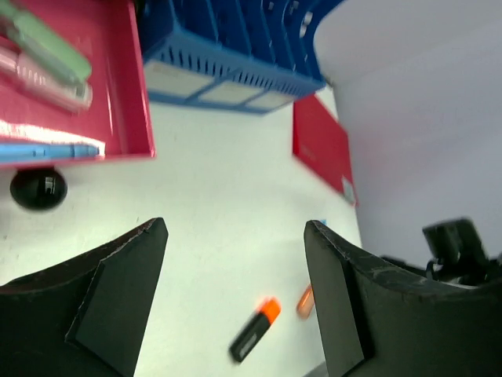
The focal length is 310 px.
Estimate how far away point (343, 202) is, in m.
0.79
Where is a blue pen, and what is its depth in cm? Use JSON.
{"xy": [47, 149], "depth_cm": 19.4}
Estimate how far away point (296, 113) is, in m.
0.67
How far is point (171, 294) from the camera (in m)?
0.34
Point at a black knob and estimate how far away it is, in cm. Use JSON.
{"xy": [38, 188], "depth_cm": 18.6}
